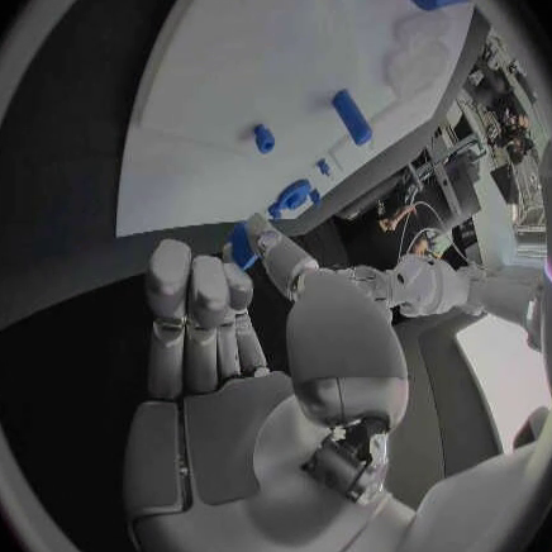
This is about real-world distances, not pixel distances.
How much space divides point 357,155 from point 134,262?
370 millimetres

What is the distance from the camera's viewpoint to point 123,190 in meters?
0.088

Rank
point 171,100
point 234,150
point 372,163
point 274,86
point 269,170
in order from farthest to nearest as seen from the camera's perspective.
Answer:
point 372,163, point 269,170, point 234,150, point 274,86, point 171,100

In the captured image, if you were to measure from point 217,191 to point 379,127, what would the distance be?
22.9 cm

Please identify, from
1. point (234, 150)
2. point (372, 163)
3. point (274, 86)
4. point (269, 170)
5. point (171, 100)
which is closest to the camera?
point (171, 100)

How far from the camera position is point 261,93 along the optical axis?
7.8cm

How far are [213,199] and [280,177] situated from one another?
0.294ft

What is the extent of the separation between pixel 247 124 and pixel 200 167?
0.052m

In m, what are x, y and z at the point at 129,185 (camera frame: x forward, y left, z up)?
(0.089, 0.106, 0.053)

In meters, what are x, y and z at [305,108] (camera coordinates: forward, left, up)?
(0.104, -0.023, 0.101)

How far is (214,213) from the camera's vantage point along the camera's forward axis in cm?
20.4

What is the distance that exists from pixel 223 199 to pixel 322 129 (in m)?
0.124

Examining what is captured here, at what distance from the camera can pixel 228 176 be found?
0.505ft

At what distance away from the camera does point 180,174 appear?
0.114 metres

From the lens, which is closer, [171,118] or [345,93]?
[171,118]

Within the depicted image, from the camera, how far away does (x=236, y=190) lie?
18.4 centimetres

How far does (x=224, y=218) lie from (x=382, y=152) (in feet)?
1.155

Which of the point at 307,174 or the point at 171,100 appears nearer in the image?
the point at 171,100

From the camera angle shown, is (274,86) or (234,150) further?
(234,150)

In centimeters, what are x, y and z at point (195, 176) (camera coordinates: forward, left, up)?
(12.7, 6.9, 6.9)

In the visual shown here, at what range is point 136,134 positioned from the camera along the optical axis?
0.212ft

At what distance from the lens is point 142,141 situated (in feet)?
0.232

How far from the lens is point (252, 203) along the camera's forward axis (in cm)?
23.6
